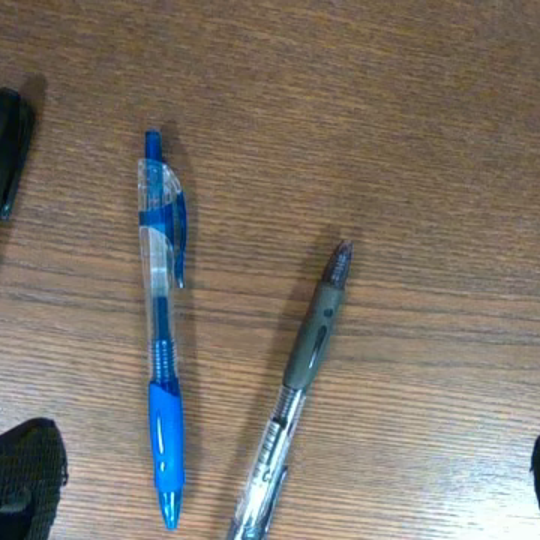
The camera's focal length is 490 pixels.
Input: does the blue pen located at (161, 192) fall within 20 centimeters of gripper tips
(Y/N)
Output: Y.
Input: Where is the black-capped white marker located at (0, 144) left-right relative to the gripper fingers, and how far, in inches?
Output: Probably 4.0 inches left.
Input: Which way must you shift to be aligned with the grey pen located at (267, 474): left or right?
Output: Left for the grey pen located at (267, 474).
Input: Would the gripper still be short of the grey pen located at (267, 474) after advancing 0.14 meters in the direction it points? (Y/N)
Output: N.
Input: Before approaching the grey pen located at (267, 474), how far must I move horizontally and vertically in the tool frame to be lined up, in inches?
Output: You'd move 0.5 inches left and 2.9 inches down.
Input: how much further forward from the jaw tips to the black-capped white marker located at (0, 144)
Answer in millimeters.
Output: I'd say 91 millimeters.
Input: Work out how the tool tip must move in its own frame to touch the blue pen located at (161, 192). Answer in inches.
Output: You'd move 2.0 inches left, 0.9 inches up and 3.6 inches forward.
